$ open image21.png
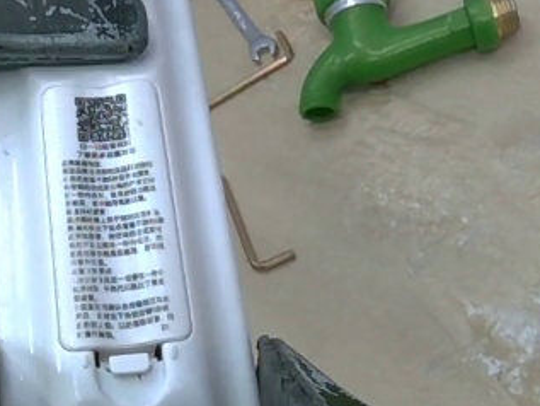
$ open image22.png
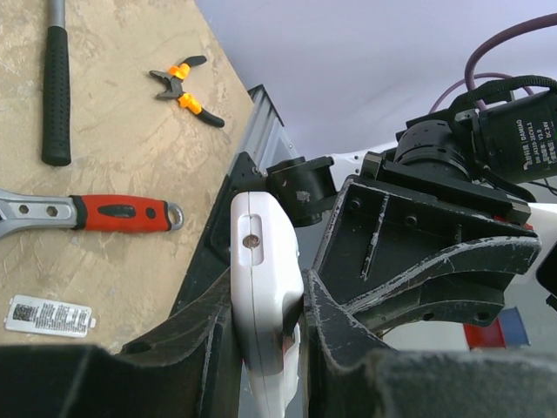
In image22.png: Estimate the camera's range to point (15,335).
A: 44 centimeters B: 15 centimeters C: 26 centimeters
C: 26 centimeters
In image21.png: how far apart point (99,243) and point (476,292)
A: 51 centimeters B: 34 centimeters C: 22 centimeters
C: 22 centimeters
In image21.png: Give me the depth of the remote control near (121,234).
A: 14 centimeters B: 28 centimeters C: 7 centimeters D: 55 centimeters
A: 14 centimeters
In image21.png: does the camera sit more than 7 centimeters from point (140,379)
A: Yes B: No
A: Yes
